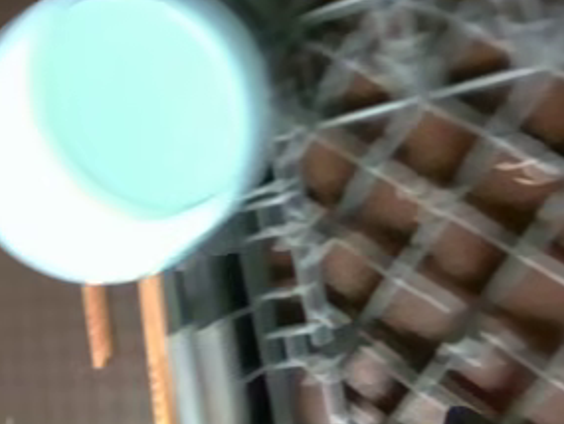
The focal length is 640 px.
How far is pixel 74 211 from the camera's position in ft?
0.686

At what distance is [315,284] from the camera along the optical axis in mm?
337

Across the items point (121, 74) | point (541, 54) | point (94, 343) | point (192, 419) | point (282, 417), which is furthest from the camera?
point (94, 343)

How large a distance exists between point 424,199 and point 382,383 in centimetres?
9.3

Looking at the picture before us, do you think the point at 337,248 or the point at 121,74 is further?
the point at 337,248

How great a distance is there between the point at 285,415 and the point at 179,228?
161 mm

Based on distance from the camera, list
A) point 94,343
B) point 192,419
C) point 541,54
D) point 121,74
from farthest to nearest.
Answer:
1. point 94,343
2. point 541,54
3. point 192,419
4. point 121,74

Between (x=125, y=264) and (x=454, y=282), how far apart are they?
0.551ft

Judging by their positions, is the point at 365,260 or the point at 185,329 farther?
the point at 365,260

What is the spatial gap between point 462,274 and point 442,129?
0.069 meters

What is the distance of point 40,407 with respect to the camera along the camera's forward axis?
1.266 feet

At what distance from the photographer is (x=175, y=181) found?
0.718 ft

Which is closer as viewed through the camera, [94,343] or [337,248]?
[337,248]

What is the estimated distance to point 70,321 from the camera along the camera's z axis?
0.380 meters

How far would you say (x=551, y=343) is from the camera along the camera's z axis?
314 millimetres

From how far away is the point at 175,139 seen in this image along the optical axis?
0.221 meters

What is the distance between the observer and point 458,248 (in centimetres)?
32.5

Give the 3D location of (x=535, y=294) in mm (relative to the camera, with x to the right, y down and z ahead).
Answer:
(112, 37, 315)

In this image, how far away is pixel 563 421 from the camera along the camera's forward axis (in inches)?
12.28

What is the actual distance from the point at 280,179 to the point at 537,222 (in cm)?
11.8

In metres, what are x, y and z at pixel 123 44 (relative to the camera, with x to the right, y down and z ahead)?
(-0.055, -0.058, 0.217)

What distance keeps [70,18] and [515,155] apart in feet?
0.675

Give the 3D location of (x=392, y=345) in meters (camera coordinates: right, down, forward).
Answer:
(0.053, 0.066, 0.332)
